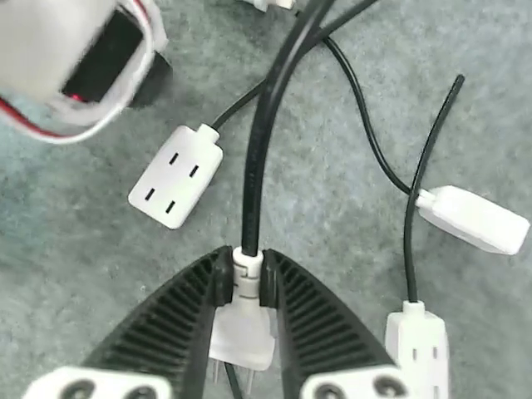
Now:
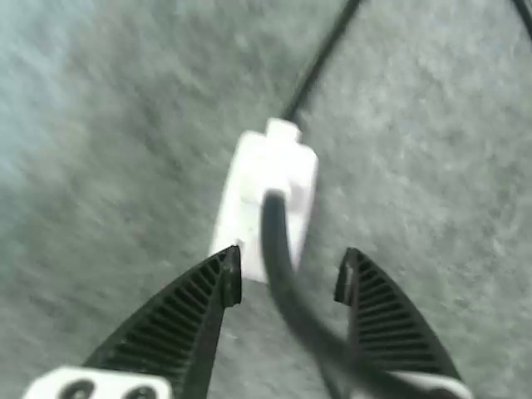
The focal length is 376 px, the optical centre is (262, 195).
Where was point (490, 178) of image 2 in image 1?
[326, 182]
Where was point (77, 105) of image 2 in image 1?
[37, 115]
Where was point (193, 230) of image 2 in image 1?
[119, 210]
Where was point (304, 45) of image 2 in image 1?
[206, 85]
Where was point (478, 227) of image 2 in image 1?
[318, 215]
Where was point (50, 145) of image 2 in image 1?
[13, 143]
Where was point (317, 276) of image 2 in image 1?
[210, 246]
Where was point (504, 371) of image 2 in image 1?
hidden
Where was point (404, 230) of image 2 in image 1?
[270, 215]
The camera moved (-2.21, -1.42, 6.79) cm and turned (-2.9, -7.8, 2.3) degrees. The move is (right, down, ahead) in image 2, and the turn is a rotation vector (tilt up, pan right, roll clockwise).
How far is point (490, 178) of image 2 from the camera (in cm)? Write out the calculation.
Match in image 1: (326, 182)
Lens distortion: small
With the camera's turn undone = (326, 182) rotated by (2.9, 7.8, -2.3) degrees = (380, 158)
Shift in x = 380 − 490 = -110 px
Pixels from centre = 380 − 262 = 118 px
Depth = (focal length × move right − pixels from centre × move ahead) / shift = (376 × (-2.21) − 118 × 6.79) / (-110) = (-830.96 − 801.22) / (-110) = -1632.18 / (-110) = 14.8 cm
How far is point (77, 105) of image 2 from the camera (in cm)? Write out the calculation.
Match in image 1: (37, 115)
Lens distortion: small
With the camera's turn undone = (37, 115) rotated by (2.9, 7.8, -2.3) degrees = (97, 109)
Shift in x = 97 − 77 = 20 px
Pixels from centre = 97 − 262 = -165 px
Depth = (focal length × move right − pixels from centre × move ahead) / shift = (376 × (-2.21) − (-165) × 6.79) / 20 = (-830.96 − (-1120.35)) / 20 = 289.39 / 20 = 14.5 cm
